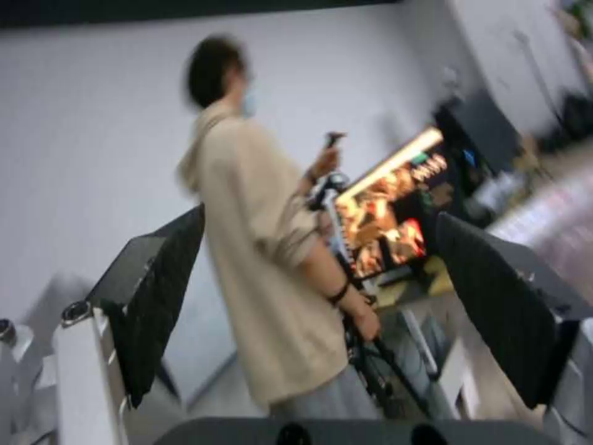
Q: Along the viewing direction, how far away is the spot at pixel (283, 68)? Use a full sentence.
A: From the lens, the spot at pixel (283, 68) is about 3.83 meters away.
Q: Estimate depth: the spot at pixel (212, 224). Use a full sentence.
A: From the viewpoint of this photo, the spot at pixel (212, 224) is 0.85 meters away.
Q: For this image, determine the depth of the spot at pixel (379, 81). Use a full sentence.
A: The spot at pixel (379, 81) is at a depth of 4.56 meters.
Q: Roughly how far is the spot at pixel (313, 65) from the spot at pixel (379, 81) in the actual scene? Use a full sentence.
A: The distance of the spot at pixel (313, 65) from the spot at pixel (379, 81) is about 1.13 meters.
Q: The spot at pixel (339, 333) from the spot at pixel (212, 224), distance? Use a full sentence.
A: The vector from the spot at pixel (339, 333) to the spot at pixel (212, 224) has a length of 0.44 meters.
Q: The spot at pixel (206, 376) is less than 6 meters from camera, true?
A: yes
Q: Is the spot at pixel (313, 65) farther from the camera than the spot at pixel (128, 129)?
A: yes
